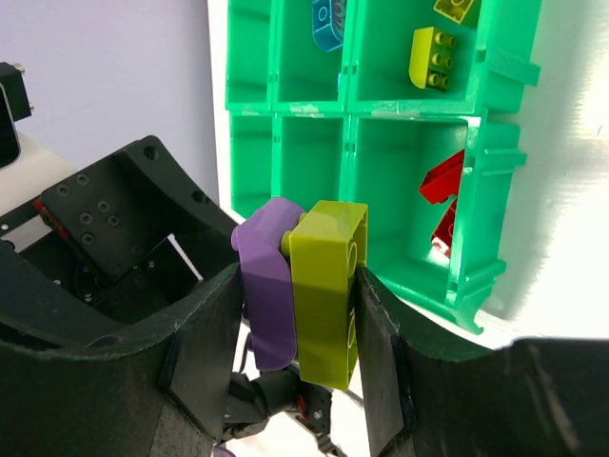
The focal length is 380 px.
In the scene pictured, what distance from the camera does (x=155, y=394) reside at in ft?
0.215

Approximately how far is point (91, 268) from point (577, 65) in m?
0.325

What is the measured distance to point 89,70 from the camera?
64.0 centimetres

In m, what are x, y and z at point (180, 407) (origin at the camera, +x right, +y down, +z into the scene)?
(-0.027, 0.038, 0.077)

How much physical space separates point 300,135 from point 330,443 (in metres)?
0.444

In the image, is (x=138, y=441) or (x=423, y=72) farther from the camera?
(x=423, y=72)

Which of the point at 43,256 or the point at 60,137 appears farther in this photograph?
the point at 60,137

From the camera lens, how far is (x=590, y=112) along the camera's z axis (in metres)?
0.252

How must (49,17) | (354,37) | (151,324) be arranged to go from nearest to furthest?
(151,324) < (354,37) < (49,17)

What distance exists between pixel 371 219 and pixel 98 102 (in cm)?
56.8

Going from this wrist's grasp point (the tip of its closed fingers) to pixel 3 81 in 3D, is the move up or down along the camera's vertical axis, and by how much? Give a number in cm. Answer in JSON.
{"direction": "up", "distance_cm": 7.5}

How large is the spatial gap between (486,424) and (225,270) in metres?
0.106

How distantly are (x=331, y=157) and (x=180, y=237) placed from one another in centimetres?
29.9

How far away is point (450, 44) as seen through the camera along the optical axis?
30.7 centimetres

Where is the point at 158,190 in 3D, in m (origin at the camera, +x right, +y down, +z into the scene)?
(-0.074, -0.017, 0.179)

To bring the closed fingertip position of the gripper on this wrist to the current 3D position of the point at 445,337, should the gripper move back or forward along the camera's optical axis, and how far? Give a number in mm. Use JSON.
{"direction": "back", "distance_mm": 71}

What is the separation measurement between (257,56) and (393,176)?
0.906ft

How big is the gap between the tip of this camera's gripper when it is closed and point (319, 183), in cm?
31.9

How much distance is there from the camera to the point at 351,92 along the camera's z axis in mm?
312

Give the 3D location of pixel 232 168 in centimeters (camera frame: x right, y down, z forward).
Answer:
(-11.1, -8.1, 52.1)

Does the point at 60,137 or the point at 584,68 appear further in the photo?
the point at 60,137

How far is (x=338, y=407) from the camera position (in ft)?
1.709

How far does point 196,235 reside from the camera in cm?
18.4

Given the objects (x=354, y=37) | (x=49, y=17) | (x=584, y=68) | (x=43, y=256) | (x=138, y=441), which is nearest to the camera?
(x=138, y=441)

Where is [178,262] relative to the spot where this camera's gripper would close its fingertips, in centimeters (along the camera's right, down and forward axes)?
(-6.9, 0.1, 5.8)

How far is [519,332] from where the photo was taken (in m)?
0.310

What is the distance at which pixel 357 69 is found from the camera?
305 millimetres
